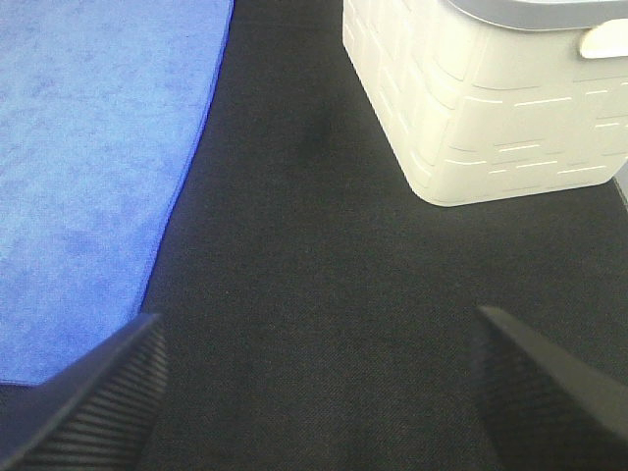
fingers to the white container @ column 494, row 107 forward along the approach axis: 26.3 centimeters
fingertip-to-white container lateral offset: right 13.7 centimeters
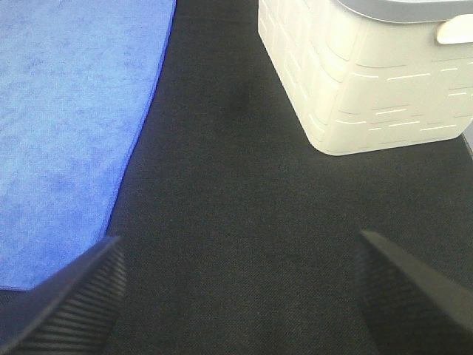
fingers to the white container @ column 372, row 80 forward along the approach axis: 26.3 centimeters
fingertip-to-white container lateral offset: right 13.7 centimeters
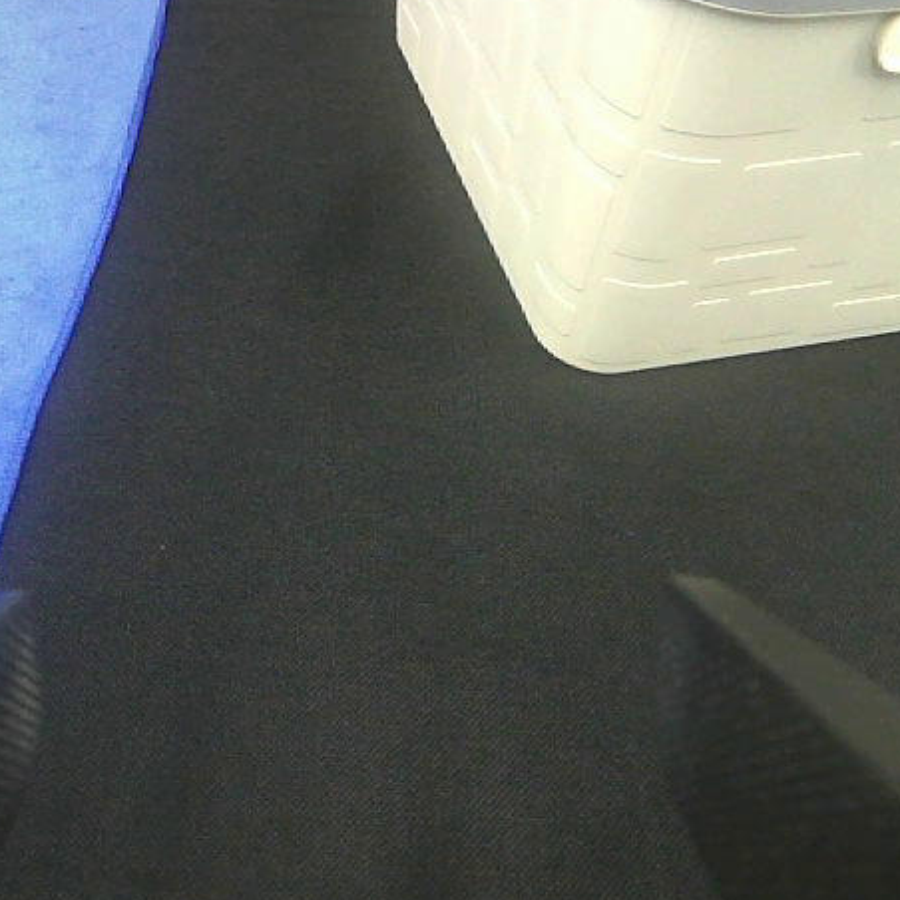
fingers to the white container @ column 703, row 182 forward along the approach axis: 26.6 centimeters
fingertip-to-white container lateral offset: right 13.9 centimeters
